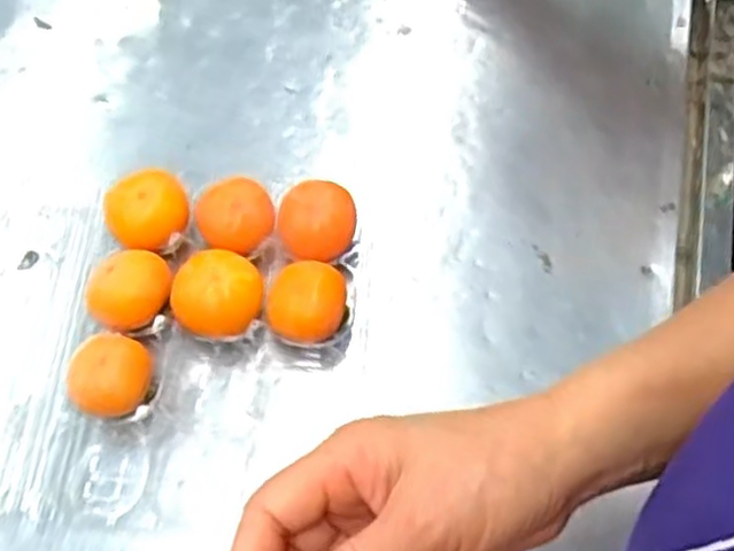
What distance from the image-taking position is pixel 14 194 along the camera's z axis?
0.55m

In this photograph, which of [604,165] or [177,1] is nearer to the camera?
[604,165]

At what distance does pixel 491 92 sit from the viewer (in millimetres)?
589

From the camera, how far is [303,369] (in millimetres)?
496

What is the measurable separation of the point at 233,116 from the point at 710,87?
0.31 metres

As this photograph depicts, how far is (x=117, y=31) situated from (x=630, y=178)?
0.38m

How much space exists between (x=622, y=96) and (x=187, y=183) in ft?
0.99

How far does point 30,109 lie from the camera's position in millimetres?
584

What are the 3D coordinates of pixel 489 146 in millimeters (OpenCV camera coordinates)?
(81, -86, 567)

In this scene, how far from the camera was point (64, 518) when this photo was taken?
17.81 inches

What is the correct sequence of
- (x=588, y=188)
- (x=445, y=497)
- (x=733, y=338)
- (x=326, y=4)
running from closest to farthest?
(x=445, y=497), (x=733, y=338), (x=588, y=188), (x=326, y=4)

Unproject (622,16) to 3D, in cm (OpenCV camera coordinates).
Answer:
(18.7, -19.0, 63.5)

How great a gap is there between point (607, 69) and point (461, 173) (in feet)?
0.46

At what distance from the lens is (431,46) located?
60.6cm

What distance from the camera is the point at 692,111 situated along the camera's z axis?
569mm

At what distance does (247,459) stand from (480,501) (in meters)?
0.21

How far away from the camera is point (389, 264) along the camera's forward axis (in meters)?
0.52

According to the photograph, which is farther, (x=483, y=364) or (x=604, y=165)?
(x=604, y=165)

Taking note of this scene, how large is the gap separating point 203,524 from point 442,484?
208 mm

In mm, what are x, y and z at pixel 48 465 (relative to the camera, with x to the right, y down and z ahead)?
(-177, 106, 461)

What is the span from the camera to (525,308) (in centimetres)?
51.2

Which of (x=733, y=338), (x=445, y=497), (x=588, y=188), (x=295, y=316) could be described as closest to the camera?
(x=445, y=497)

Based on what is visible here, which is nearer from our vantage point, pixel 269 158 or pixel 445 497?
pixel 445 497
